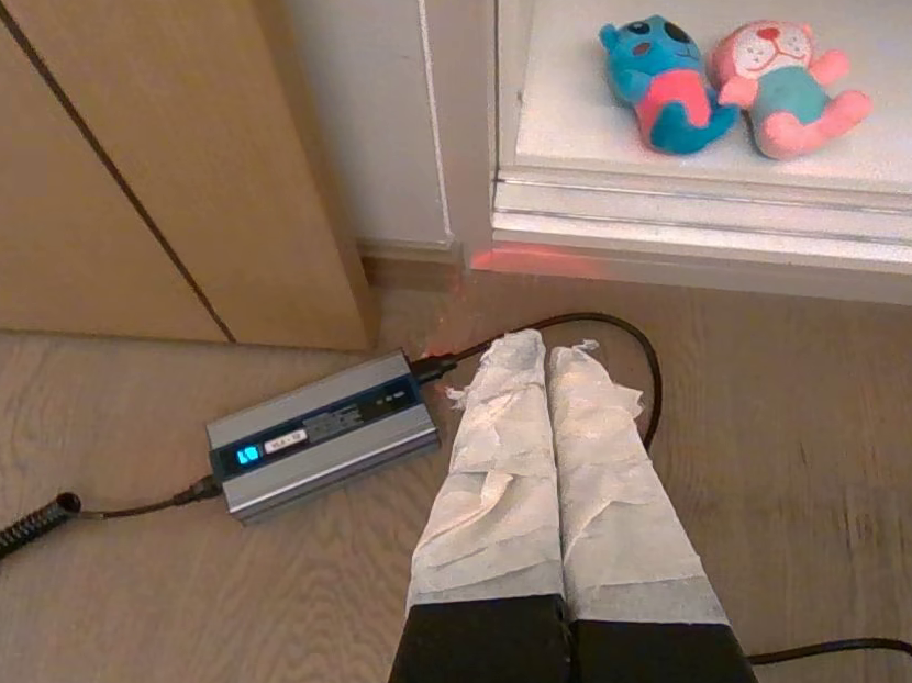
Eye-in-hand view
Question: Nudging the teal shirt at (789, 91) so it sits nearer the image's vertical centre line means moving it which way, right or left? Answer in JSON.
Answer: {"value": "left"}

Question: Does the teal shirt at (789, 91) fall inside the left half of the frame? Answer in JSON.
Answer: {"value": "no"}

